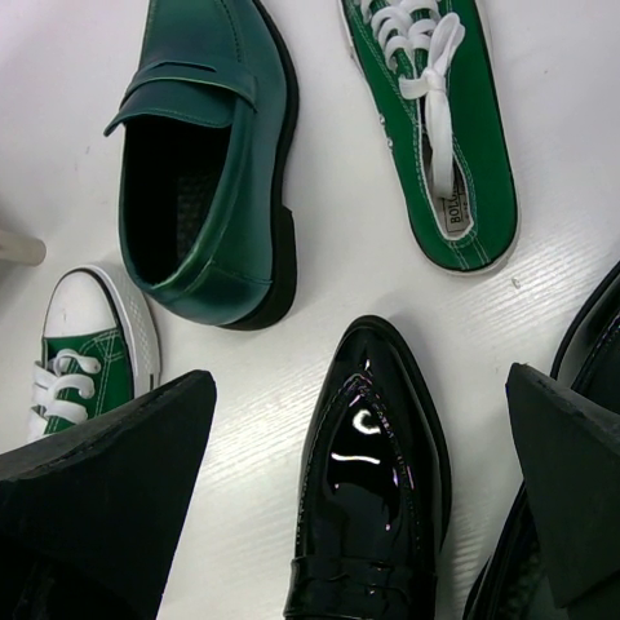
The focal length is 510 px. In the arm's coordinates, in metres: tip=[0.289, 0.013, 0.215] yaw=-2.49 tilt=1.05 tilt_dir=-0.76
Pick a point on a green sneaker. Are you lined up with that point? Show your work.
Green sneaker: at (416, 48)
Where the gripper would land if lowered straight down: (451, 387)
Error right in the picture ≈ -0.001 m
Error up in the picture ≈ 0.185 m
Picture right, in the arm's axes = (cos(yaw), sin(yaw)) = (cos(-2.49), sin(-2.49)) = (-0.795, -0.606)
Picture up, in the arm's axes = (-sin(yaw), cos(yaw)) = (0.606, -0.795)
Move = error right × picture right + error up × picture up = -0.001 × (-0.795, -0.606) + 0.185 × (0.606, -0.795) = (0.113, -0.146) m
Target = tip + move = (0.289, 0.013) + (0.113, -0.146) = (0.402, -0.133) m
Distance to move = √(0.113² + (-0.146)²) = 0.185 m
Lined up (within 0.02 m)? 0.185 ≥ 0.02, so no
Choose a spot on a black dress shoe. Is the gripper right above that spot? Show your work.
Black dress shoe: at (376, 491)
Where the gripper would land if lowered straight down: (451, 387)
Error right in the picture ≈ -0.036 m
Error up in the picture ≈ -0.057 m
Picture right, in the arm's axes = (cos(yaw), sin(yaw)) = (cos(-2.49), sin(-2.49)) = (-0.795, -0.606)
Picture up, in the arm's axes = (-sin(yaw), cos(yaw)) = (0.606, -0.795)
Move = error right × picture right + error up × picture up = -0.036 × (-0.795, -0.606) + (-0.057) × (0.606, -0.795) = (-0.006, 0.067) m
Target = tip + move = (0.289, 0.013) + (-0.006, 0.067) = (0.283, 0.080) m
Distance to move = √((-0.006)² + 0.067²) = 0.067 m
Lined up (within 0.02 m)? 0.067 ≥ 0.02, so no
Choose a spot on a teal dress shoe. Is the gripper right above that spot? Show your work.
Teal dress shoe: at (207, 115)
Where the gripper would land if lowered straight down: (451, 387)
Error right in the picture ≈ -0.130 m
Error up in the picture ≈ 0.164 m
Picture right, in the arm's axes = (cos(yaw), sin(yaw)) = (cos(-2.49), sin(-2.49)) = (-0.795, -0.606)
Picture up, in the arm's axes = (-sin(yaw), cos(yaw)) = (0.606, -0.795)
Move = error right × picture right + error up × picture up = -0.130 × (-0.795, -0.606) + 0.164 × (0.606, -0.795) = (0.203, -0.052) m
Target = tip + move = (0.289, 0.013) + (0.203, -0.052) = (0.492, -0.039) m
Distance to move = √(0.203² + (-0.052)²) = 0.210 m
Lined up (within 0.02 m)? 0.210 ≥ 0.02, so no
